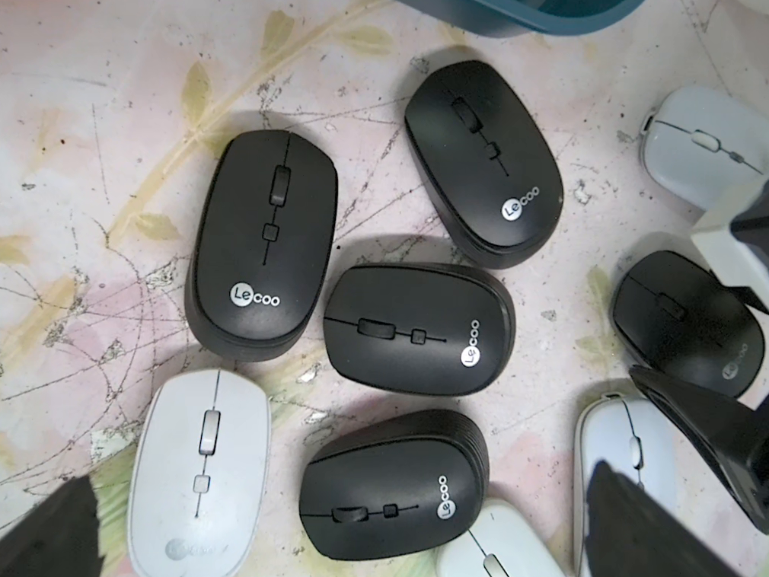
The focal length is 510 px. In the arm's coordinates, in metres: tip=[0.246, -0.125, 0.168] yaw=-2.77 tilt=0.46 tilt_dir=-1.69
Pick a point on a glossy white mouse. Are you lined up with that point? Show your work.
Glossy white mouse: pixel (713, 145)
Going straight down, the gripper lands at: (277, 323)
Gap right in the image ≈ 0.228 m
Gap up in the image ≈ 0.072 m
Image right, in the arm's axes = (cos(yaw), sin(yaw)) = (cos(-2.77), sin(-2.77)) = (-0.932, -0.363)
Image up, in the arm's axes = (-sin(yaw), cos(yaw)) = (0.363, -0.932)
Move = gap right · image right + gap up · image up = 0.228 · (-0.932, -0.363) + 0.072 · (0.363, -0.932) = (-0.186, -0.150) m
Goal = tip + move = (0.246, -0.125) + (-0.186, -0.150) = (0.060, -0.275) m
Distance to move = √((-0.186)² + (-0.150)²) = 0.239 m
Lined up (within 0.02 m)? 0.239 ≥ 0.02, so no
